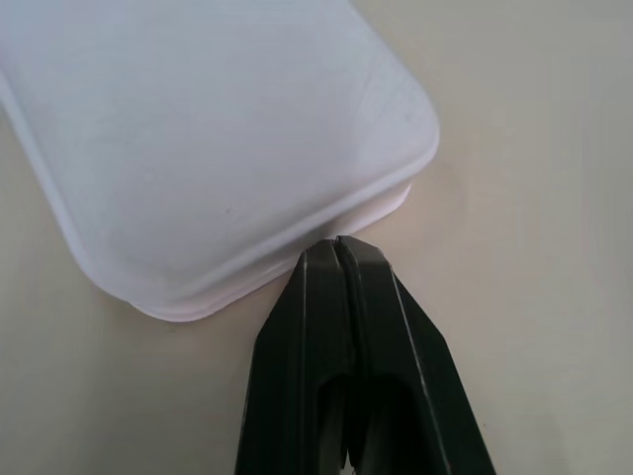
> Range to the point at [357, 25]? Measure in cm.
10.4 centimetres
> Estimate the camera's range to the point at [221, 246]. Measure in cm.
8.2 centimetres
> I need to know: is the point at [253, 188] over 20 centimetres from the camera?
nope
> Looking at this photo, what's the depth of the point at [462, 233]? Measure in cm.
10.5 centimetres
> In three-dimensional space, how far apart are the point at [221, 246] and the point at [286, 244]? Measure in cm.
1.4 centimetres
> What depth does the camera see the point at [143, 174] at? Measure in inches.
3.4 inches
